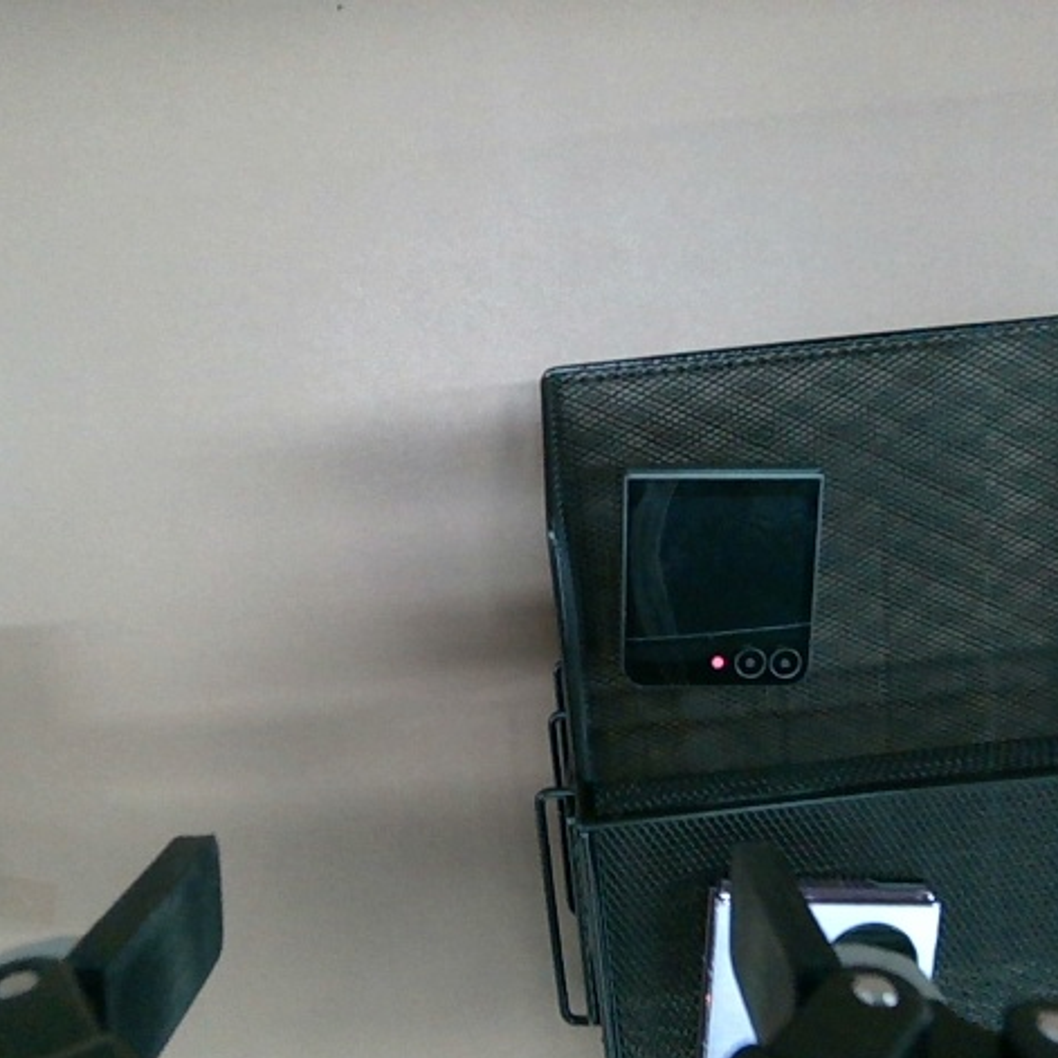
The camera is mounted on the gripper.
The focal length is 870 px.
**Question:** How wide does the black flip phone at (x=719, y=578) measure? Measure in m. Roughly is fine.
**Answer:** 0.07

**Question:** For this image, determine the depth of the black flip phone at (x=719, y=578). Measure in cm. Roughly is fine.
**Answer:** 32

